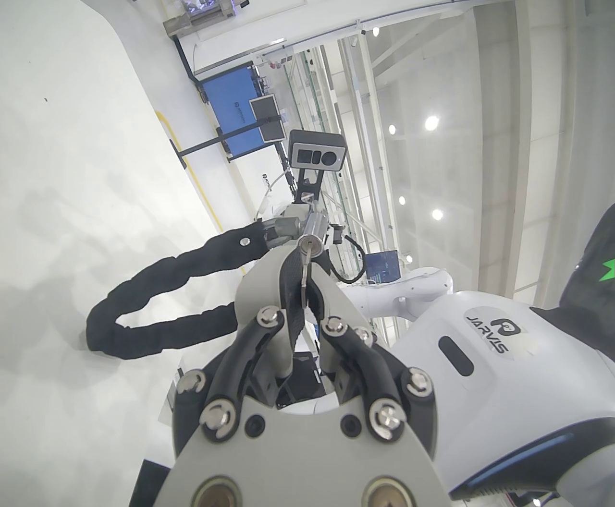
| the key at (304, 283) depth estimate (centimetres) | 12.5 |
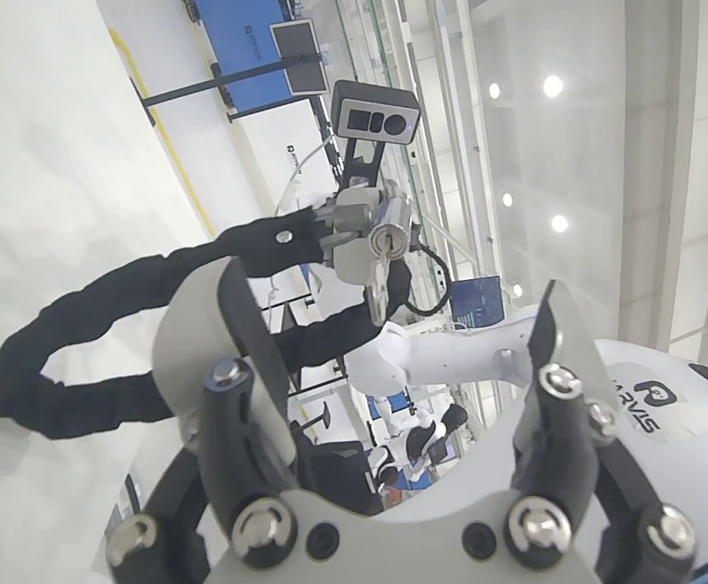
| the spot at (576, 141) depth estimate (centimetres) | 423.1 |
